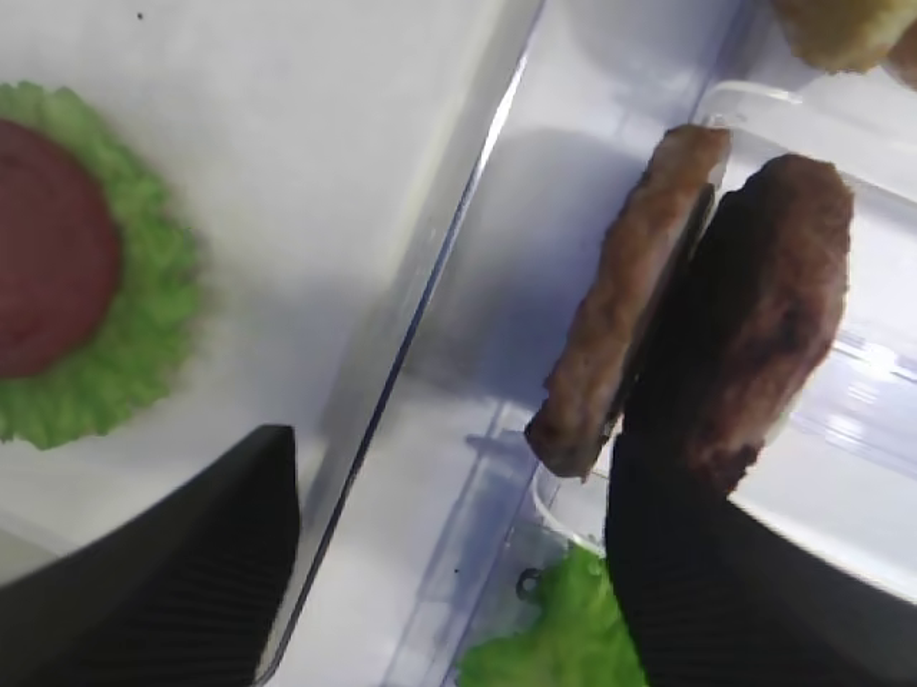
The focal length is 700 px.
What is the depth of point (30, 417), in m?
0.233
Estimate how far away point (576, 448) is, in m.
0.155
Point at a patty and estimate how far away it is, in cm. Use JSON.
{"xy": [59, 232], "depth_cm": 21.4}
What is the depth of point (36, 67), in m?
0.238
